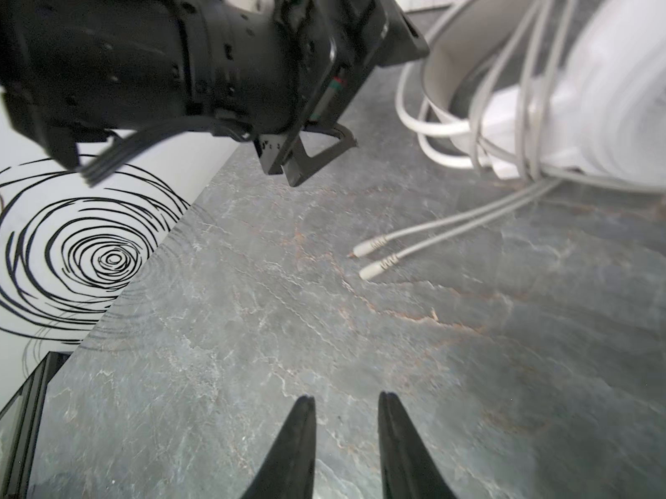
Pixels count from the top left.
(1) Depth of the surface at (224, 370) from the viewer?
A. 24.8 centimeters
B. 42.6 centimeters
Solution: A.
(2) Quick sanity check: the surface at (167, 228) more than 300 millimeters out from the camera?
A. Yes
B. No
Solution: A.
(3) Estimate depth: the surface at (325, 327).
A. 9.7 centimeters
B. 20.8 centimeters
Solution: B.
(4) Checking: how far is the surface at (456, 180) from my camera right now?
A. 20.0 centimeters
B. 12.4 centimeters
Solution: A.
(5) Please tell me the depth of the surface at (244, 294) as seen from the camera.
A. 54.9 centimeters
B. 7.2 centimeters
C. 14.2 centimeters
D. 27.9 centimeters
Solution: D.
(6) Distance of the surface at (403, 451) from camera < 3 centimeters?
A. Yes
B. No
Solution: B.
